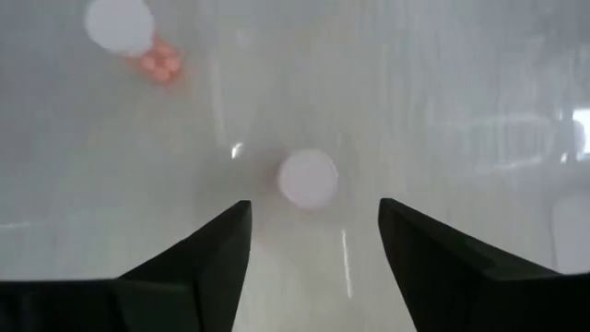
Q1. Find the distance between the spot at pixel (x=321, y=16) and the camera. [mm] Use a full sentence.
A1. Seen from the camera, the spot at pixel (x=321, y=16) lies at a depth of 196 mm.

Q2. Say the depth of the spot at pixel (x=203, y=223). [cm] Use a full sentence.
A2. Looking through the camera, the spot at pixel (x=203, y=223) is about 18.8 cm away.

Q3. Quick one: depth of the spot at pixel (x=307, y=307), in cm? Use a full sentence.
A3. Relative to the camera, the spot at pixel (x=307, y=307) sits at a depth of 19.4 cm.

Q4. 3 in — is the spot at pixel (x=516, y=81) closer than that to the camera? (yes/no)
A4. no

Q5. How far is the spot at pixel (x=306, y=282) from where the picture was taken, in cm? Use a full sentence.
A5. Measured from the camera, the spot at pixel (x=306, y=282) is 19.4 cm away.

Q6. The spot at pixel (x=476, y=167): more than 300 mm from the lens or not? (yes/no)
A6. no

